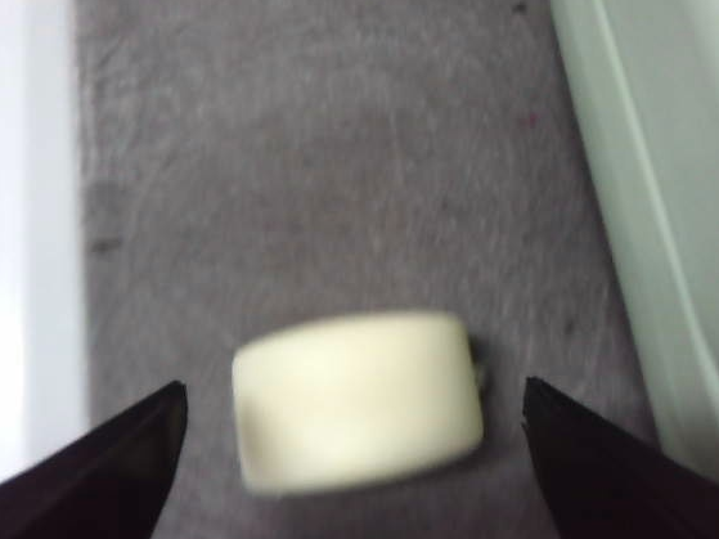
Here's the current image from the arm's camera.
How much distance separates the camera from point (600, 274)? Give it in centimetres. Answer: Its depth is about 18.0 centimetres.
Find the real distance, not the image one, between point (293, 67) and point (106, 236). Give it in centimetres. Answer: approx 8.3 centimetres
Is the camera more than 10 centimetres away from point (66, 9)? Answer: yep
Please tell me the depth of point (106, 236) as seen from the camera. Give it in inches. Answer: It's about 7.2 inches away.
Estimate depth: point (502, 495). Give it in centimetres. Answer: 16.4 centimetres.
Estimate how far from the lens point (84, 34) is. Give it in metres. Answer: Around 0.201 metres.
